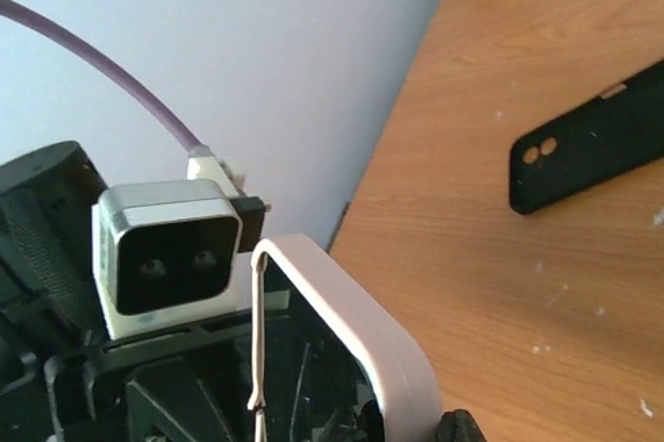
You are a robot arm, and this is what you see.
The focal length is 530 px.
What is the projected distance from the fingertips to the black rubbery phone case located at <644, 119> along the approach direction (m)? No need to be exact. 0.30 m
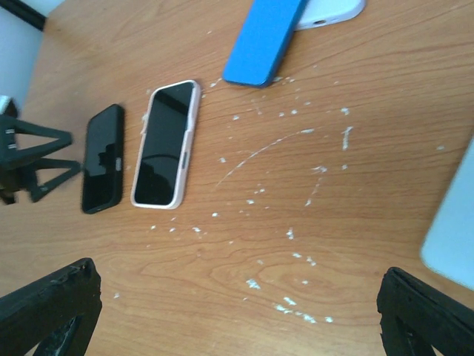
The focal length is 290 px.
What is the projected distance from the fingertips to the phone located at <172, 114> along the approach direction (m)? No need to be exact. 0.26 m
